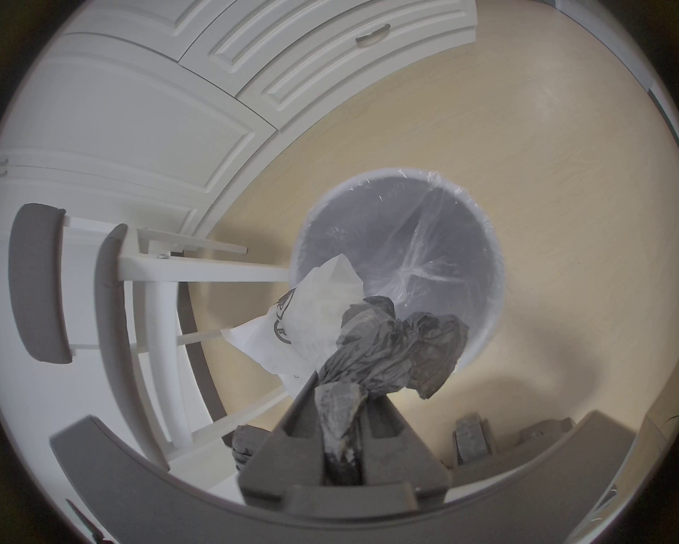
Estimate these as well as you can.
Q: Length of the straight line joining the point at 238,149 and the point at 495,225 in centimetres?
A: Approximately 75.3 cm
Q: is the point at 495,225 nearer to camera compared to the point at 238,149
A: Yes
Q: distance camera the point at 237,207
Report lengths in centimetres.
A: Approximately 69.6 cm
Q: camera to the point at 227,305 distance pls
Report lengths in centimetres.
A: Approximately 70.2 cm
